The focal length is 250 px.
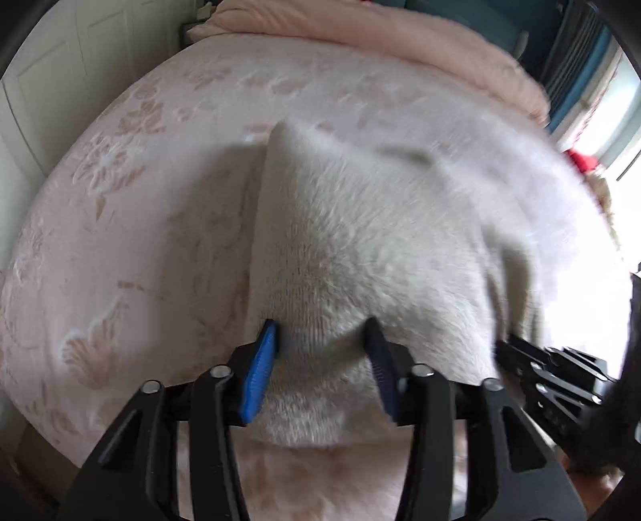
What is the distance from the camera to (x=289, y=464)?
119 mm

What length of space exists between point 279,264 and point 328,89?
1.200 feet

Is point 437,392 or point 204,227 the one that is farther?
point 204,227

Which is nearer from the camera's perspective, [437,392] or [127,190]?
[437,392]

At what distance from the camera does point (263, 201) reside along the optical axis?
0.157m

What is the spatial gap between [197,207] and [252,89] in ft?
0.801

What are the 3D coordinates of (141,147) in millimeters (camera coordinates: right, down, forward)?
(-213, -136, 215)

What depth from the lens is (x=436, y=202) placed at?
161 millimetres

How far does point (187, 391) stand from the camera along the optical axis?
6.9 cm

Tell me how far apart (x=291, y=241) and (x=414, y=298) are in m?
0.070

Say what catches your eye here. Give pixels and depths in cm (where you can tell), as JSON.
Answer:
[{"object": "pink bedspread", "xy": [120, 241], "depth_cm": 16.3}, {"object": "fluffy cream knitted garment", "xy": [361, 241], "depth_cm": 12.8}, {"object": "rolled pink duvet", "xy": [381, 48]}]

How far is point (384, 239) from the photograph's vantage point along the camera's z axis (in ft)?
0.433

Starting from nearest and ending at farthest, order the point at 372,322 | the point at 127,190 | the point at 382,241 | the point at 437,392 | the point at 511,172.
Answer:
the point at 437,392 → the point at 372,322 → the point at 382,241 → the point at 127,190 → the point at 511,172

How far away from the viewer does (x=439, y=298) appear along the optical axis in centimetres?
12.2

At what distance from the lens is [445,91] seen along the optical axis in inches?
19.78

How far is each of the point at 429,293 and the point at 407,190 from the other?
0.251 feet

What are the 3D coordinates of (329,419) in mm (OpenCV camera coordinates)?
(5, 75, 100)

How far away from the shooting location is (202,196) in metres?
0.200
